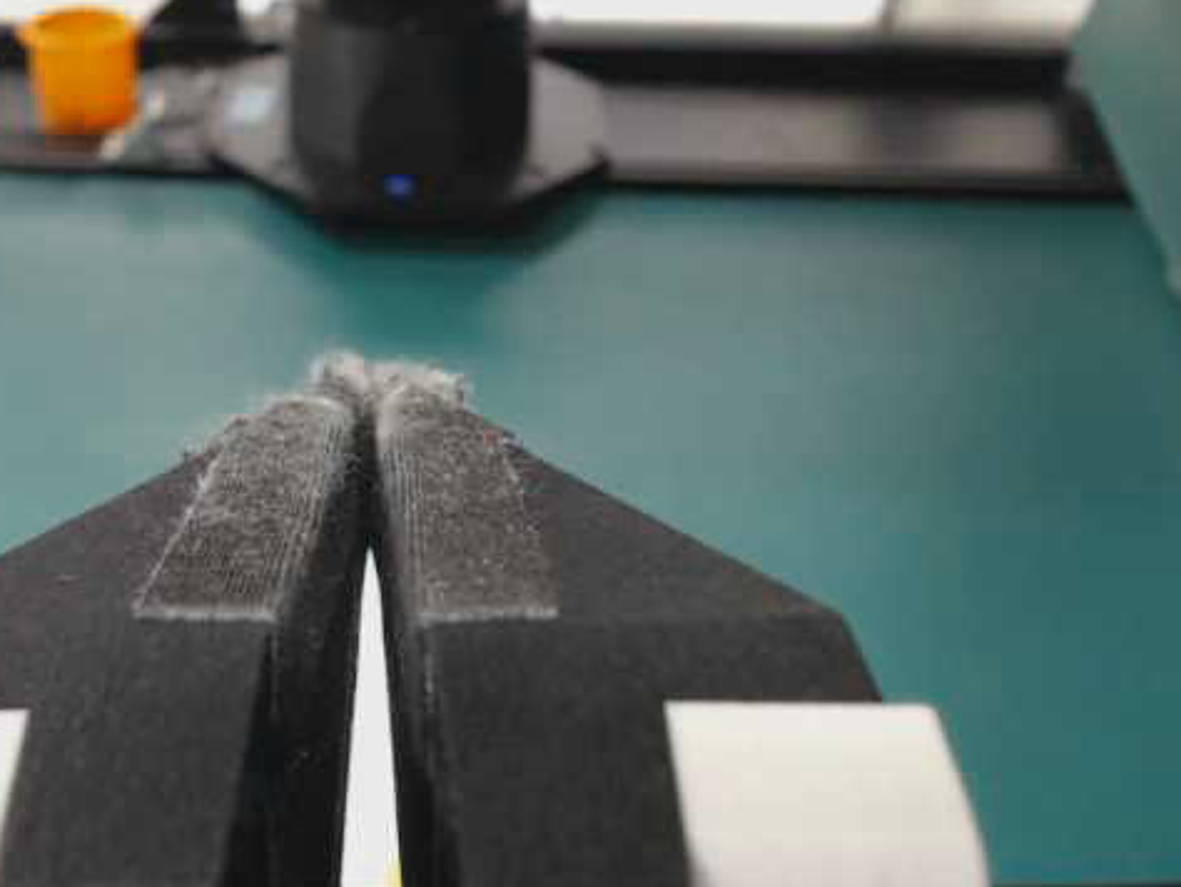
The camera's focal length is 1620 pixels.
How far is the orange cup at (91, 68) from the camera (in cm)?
86.4
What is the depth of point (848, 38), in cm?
97.9
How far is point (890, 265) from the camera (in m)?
0.771
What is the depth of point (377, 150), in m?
0.781
